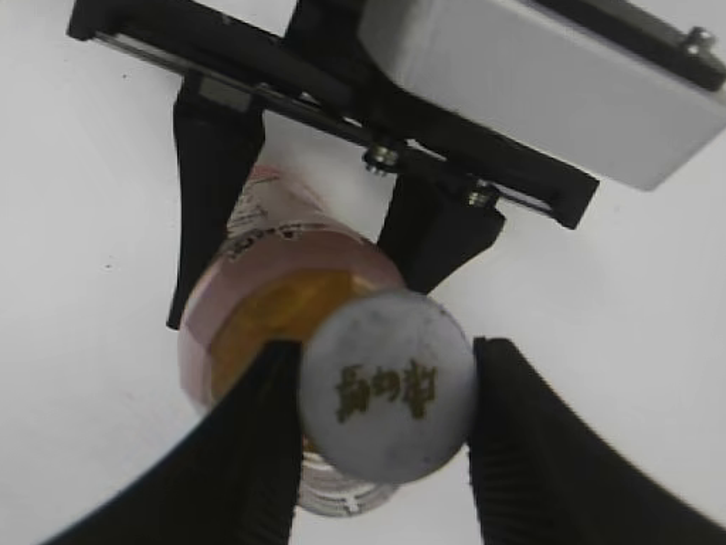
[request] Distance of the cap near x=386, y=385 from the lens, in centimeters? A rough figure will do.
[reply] 10
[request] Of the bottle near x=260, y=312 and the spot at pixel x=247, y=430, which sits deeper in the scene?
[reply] bottle near x=260, y=312
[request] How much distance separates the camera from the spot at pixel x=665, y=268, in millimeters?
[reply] 400
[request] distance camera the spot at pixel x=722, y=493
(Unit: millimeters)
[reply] 451
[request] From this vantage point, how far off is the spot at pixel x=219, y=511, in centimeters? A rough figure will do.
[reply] 7
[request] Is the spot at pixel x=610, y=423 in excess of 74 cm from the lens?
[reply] No
